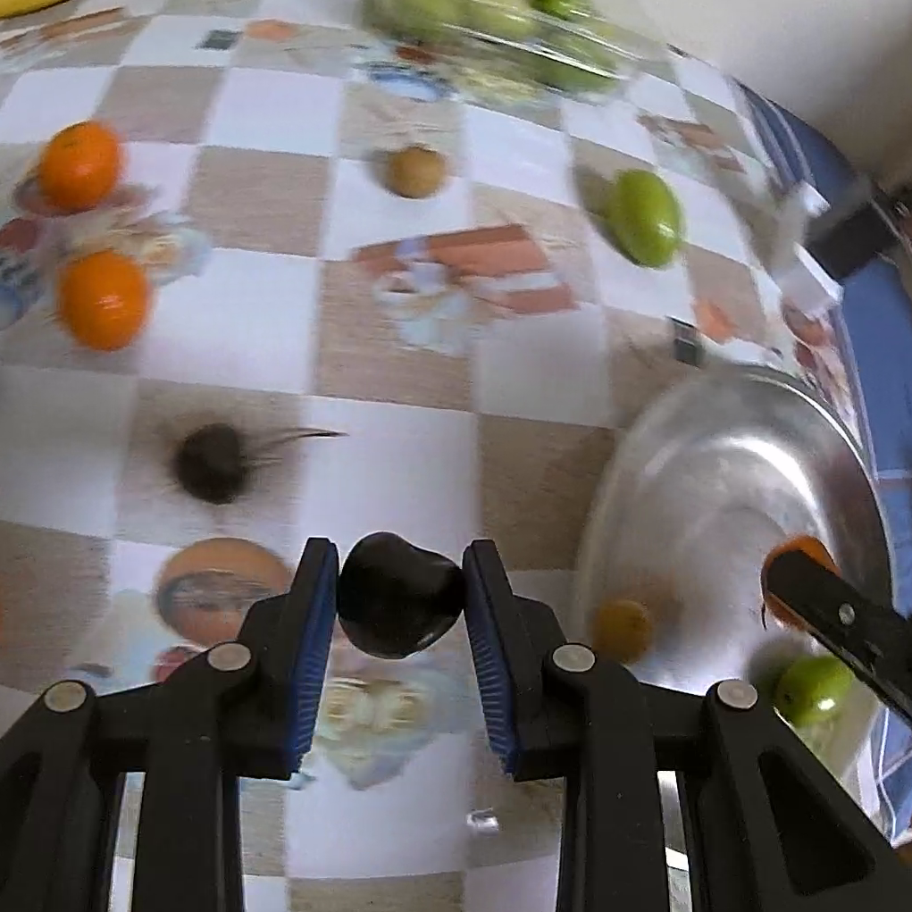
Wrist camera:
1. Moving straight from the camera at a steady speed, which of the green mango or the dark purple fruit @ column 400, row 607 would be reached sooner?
The dark purple fruit.
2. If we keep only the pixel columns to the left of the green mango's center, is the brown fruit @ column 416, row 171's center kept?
Yes.
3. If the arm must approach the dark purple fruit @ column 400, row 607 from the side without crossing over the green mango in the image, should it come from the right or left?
Left.
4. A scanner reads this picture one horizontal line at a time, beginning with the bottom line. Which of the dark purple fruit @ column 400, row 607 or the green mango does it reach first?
The dark purple fruit.
